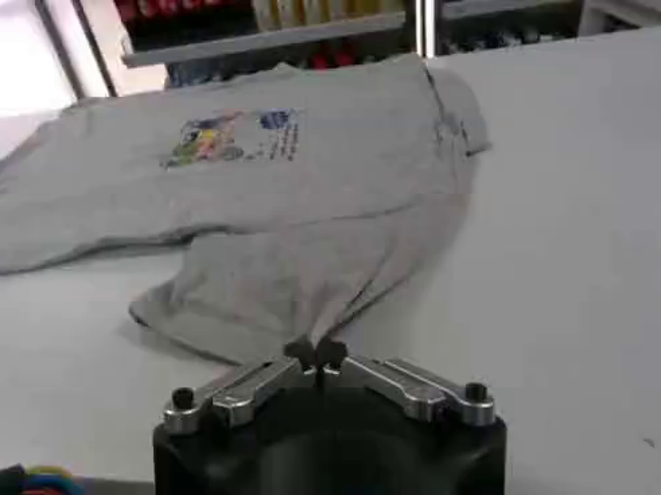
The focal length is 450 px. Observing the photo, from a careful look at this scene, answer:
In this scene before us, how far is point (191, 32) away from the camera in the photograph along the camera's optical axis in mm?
1368

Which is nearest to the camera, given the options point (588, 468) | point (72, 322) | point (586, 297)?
point (588, 468)

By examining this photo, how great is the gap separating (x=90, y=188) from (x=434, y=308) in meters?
0.364

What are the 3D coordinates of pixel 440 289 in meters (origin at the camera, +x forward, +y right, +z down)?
(0.255, 0.062, 0.024)

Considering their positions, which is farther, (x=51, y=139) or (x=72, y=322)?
(x=51, y=139)

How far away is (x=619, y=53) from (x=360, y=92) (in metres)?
0.299

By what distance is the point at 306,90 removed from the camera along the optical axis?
58.3 cm

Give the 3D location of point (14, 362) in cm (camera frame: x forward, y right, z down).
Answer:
(25.2, -18.9, 6.9)

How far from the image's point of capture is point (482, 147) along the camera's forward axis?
386 millimetres

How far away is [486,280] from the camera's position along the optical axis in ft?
0.843

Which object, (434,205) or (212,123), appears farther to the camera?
(212,123)

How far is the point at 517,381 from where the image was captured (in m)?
0.202

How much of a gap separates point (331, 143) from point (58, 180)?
30.0 cm

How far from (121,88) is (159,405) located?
2281 mm

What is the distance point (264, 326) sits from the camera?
0.243 metres

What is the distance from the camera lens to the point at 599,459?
171 millimetres

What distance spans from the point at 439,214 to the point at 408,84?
285mm

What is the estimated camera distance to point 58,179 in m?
0.472

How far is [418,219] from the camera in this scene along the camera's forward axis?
1.024 ft

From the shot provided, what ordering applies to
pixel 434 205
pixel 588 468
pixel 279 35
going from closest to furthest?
pixel 588 468, pixel 434 205, pixel 279 35

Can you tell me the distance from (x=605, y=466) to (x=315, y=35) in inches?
52.71

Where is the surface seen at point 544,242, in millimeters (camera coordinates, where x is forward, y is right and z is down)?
(278, 129, -3)

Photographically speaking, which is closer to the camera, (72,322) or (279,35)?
(72,322)
